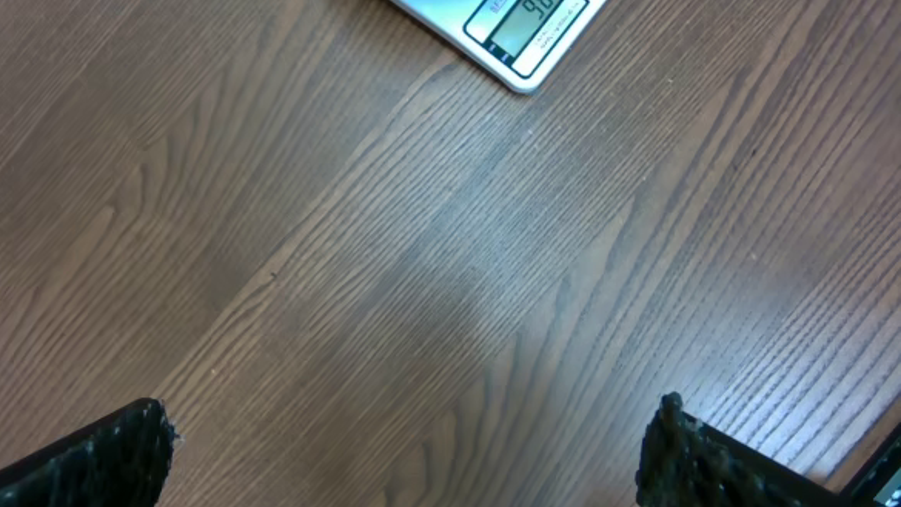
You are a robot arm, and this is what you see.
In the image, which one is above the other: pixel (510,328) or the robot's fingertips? Pixel (510,328).
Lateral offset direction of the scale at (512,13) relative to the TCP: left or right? Right.
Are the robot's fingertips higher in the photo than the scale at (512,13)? No.
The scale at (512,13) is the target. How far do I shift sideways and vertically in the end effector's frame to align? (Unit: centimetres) Right by 6.6 centimeters, up by 6.5 centimeters.
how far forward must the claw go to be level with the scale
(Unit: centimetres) ~29.2 centimeters.
